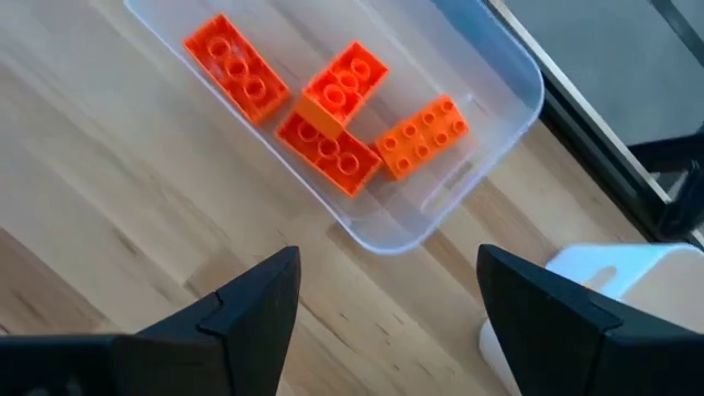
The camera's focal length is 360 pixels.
Operator: If you edit the photo so the orange block at <218, 47> and the orange brick at <431, 131> trade places, would the orange block at <218, 47> then be on the left or right of the orange brick at <431, 131>?
Robot: Right.
Operator: If I drag the orange block at <218, 47> straight away from the orange brick at <431, 131>, which way does it move in the image, right or left?
Robot: Left.
